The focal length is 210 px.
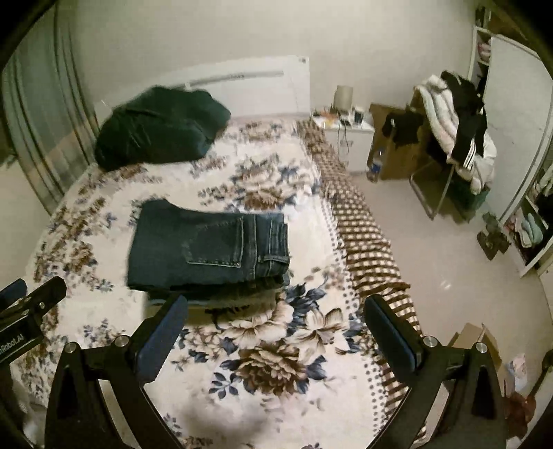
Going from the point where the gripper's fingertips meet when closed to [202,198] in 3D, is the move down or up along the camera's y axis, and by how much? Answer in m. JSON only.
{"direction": "up", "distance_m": 0.173}

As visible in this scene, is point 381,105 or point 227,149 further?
point 381,105

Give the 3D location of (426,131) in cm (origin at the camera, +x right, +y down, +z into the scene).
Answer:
(117.2, -80.5, 117.2)

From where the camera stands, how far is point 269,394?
33.5 centimetres

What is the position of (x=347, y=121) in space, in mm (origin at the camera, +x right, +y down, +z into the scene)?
(520, -822, 1300)

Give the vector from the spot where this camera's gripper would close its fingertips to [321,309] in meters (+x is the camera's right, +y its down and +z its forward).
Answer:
(0.106, 0.132, 0.322)

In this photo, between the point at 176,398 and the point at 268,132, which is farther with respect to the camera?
the point at 268,132

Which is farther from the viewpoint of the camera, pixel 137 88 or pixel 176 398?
pixel 137 88

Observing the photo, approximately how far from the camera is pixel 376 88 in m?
1.288

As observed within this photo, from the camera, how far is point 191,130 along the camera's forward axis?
0.910m

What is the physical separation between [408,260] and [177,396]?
132.8cm

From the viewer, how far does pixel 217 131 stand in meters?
1.089

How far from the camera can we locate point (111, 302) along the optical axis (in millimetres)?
455

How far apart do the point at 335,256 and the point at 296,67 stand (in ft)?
4.460

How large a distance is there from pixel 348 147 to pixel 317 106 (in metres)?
0.432

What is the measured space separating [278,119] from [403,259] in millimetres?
1221

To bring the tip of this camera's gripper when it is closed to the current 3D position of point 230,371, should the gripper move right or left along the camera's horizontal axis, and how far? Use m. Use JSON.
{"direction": "left", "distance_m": 0.094}

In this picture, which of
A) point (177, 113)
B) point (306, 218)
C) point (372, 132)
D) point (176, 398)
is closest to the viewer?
point (176, 398)

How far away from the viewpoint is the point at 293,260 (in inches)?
21.29

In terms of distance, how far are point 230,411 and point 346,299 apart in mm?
362

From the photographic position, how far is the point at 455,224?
4.198ft

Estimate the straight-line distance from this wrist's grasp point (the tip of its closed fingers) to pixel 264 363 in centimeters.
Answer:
33.9

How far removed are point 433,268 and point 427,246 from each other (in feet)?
0.592

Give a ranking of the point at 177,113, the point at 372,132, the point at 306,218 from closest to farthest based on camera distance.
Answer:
the point at 306,218 → the point at 177,113 → the point at 372,132

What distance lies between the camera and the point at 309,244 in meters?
0.577

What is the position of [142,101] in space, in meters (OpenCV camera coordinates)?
(-0.771, -0.786, 0.867)

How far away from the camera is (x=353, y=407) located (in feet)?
0.984
